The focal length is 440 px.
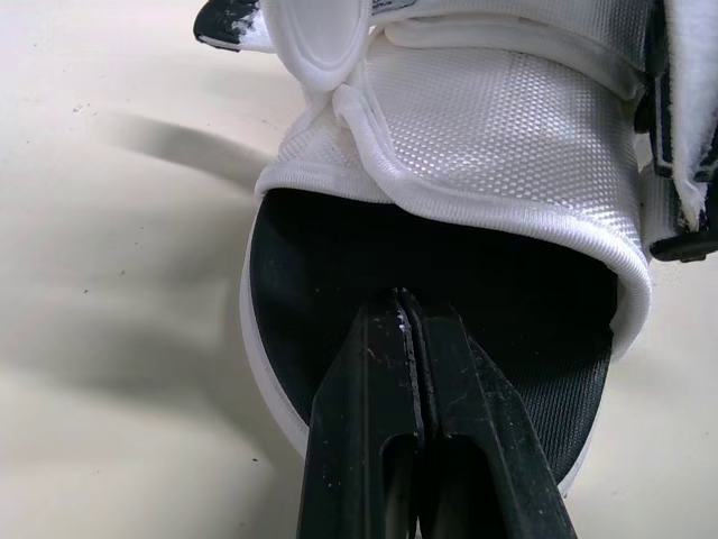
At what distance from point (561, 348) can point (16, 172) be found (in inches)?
6.27

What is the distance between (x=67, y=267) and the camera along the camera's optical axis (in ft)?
0.372

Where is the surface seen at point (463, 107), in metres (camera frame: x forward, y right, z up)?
(0.096, 0.022, 0.035)

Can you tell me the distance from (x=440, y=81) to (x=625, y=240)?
5.3cm

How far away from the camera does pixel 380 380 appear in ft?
0.204

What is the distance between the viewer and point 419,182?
0.085 m

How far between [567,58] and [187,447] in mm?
119

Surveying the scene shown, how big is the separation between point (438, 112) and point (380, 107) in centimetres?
1.3

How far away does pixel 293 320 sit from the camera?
0.314 feet

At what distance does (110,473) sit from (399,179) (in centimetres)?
8.2

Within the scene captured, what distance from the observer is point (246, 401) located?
0.320 feet

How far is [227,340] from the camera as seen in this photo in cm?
10.5

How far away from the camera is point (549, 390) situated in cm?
8.8

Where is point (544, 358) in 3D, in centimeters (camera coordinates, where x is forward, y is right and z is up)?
(9.1, 3.8, -1.9)

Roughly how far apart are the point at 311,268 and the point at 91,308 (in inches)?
2.20

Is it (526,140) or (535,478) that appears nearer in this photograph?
(535,478)

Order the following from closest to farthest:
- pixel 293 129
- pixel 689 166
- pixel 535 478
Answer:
1. pixel 535 478
2. pixel 689 166
3. pixel 293 129

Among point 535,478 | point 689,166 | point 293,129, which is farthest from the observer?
point 293,129

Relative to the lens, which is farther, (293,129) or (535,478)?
(293,129)

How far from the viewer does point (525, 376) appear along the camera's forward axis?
3.52 inches

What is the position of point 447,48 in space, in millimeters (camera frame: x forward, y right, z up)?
(107, 21, 54)

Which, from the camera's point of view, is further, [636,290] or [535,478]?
[636,290]

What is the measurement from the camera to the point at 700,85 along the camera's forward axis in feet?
0.247
